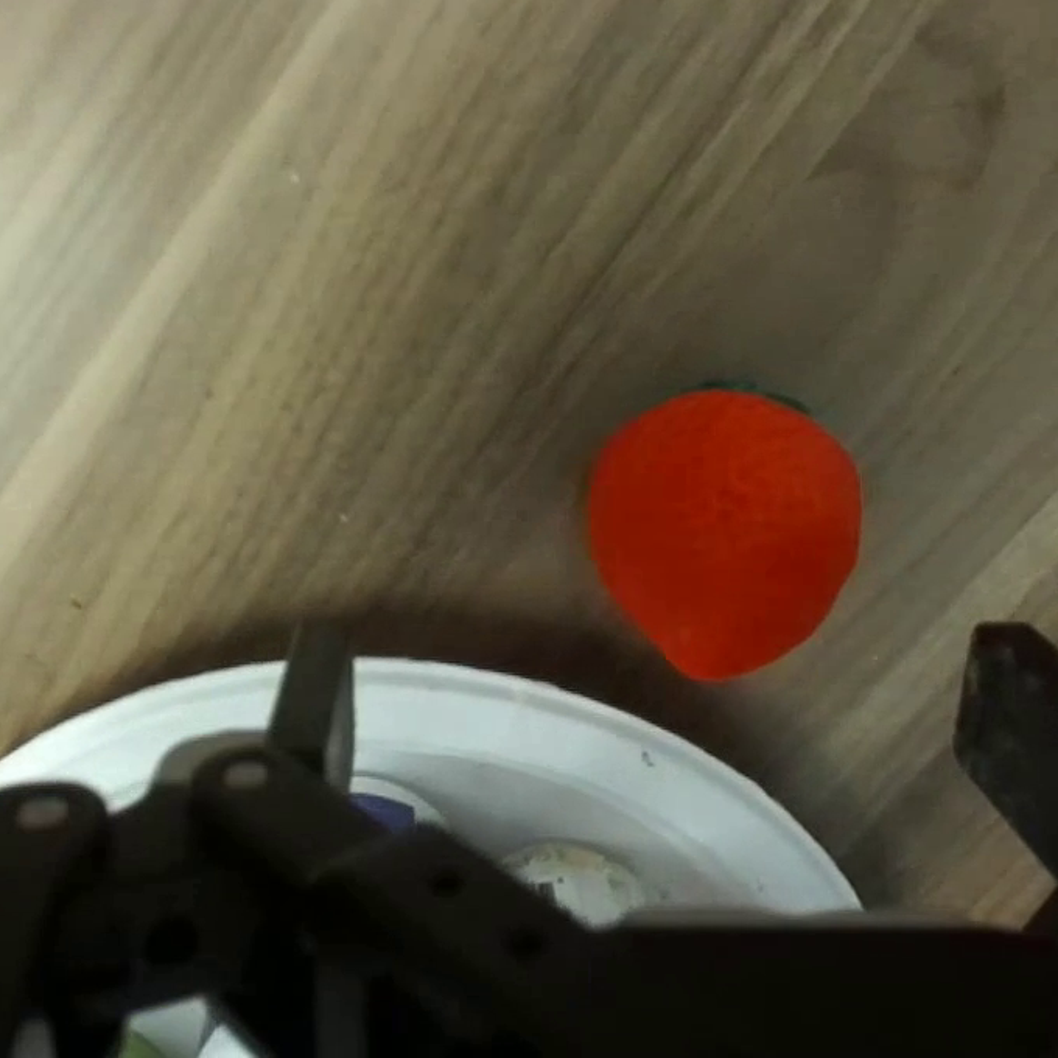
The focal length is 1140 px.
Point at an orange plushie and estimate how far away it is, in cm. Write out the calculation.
Location: (727, 534)
Endpoints: (625, 423), (823, 621)
Size in pixels = sqrt((823 - 625)^2 + (621 - 423)^2) = 280 px
True size: about 4.4 cm
Depth = focal length * true size / size in pixels = 1140 * 4.4 / 280 = 17.9 cm
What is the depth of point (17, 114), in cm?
18.3
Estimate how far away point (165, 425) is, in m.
0.20
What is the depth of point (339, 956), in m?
0.09
